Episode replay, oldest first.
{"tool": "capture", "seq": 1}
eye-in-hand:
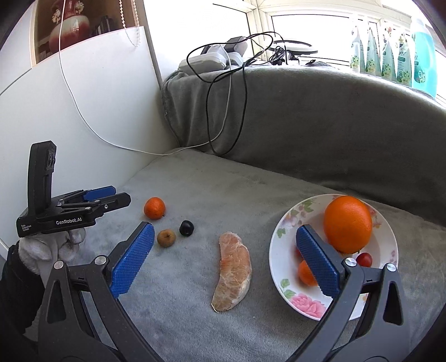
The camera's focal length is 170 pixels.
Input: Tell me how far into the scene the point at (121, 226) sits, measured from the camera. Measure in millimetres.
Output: 278 millimetres
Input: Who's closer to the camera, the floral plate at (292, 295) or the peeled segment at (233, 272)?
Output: the floral plate
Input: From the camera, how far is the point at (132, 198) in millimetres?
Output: 341 millimetres
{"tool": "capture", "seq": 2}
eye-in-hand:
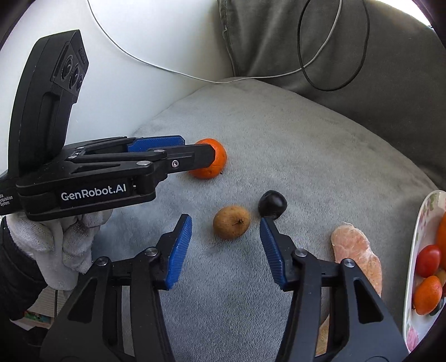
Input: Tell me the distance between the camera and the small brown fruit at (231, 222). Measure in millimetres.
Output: 120 millimetres
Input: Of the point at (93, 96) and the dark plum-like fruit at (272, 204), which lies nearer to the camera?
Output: the dark plum-like fruit at (272, 204)
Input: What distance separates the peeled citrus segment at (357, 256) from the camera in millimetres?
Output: 85 millimetres
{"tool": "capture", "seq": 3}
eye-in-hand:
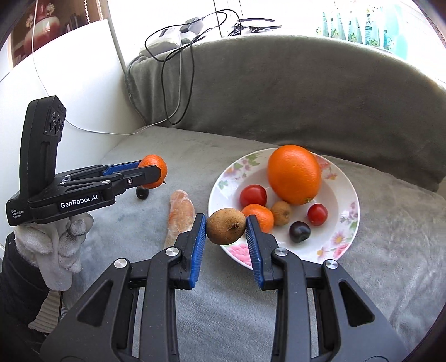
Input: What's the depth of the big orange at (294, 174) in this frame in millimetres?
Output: 170 millimetres
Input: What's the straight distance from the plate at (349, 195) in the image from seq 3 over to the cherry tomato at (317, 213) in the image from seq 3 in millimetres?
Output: 50 millimetres
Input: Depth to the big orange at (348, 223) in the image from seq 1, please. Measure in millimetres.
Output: 148 millimetres
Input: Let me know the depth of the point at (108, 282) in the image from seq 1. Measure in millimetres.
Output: 52 millimetres
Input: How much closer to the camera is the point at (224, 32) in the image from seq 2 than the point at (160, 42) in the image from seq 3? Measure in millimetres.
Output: 51 millimetres
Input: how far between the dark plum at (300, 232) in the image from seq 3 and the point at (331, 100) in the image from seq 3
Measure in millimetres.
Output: 202 millimetres
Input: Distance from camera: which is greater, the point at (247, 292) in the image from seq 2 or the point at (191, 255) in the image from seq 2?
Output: the point at (191, 255) in the image from seq 2
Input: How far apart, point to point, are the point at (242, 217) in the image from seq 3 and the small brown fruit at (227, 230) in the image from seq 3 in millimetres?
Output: 14 millimetres
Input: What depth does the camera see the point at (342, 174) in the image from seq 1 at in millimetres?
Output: 257 millimetres
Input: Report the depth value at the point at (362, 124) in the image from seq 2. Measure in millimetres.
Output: 191 millimetres
